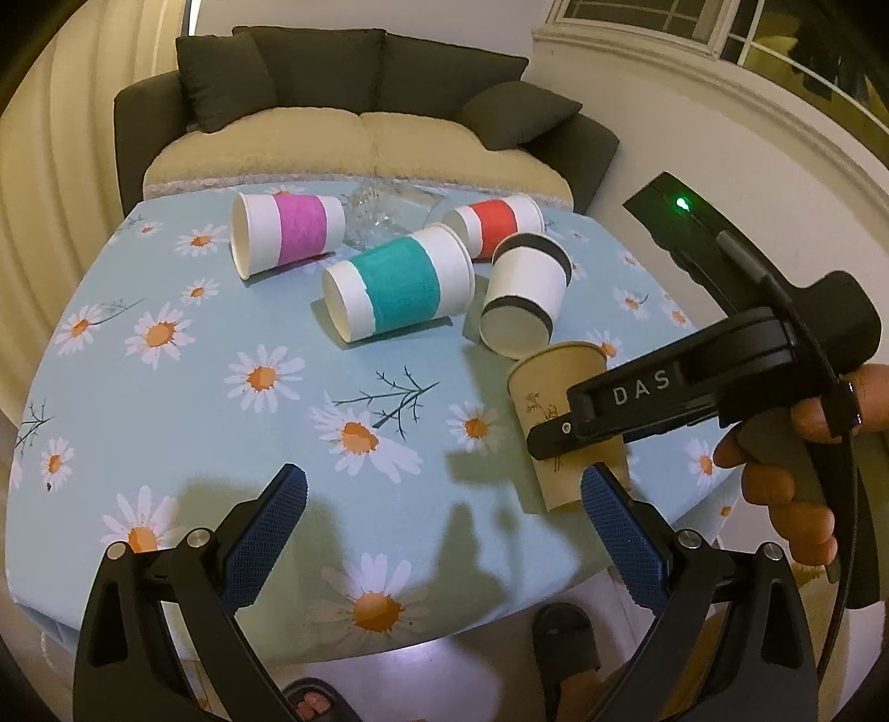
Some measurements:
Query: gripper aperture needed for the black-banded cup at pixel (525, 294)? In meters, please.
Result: Around 0.059 meters across.
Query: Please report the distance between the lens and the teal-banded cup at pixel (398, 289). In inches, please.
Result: Around 8.3 inches.
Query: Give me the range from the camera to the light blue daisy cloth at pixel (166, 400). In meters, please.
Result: I'd say 0.165 meters.
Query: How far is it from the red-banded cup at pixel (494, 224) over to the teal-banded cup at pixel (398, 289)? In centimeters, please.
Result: My estimate is 15.5 centimeters.
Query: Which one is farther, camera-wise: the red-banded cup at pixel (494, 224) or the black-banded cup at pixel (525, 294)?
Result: The red-banded cup is the more distant one.
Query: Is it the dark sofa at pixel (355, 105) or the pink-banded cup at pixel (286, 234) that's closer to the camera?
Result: It looks like the pink-banded cup is nearer.
